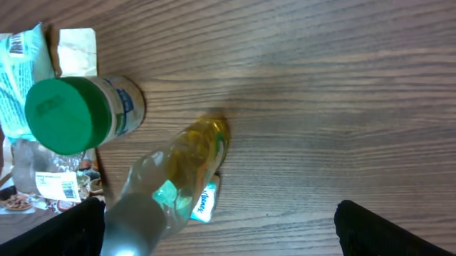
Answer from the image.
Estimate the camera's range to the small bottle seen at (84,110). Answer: 0.184 meters
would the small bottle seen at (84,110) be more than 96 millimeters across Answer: nope
